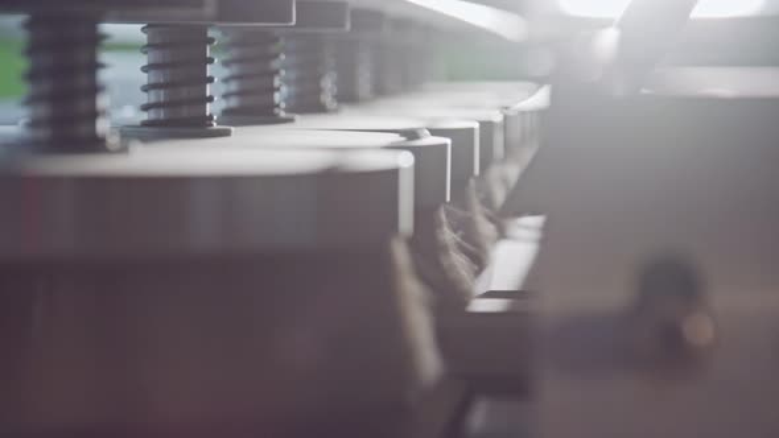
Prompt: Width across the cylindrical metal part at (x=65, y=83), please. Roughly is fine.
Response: Approximately 30 mm.

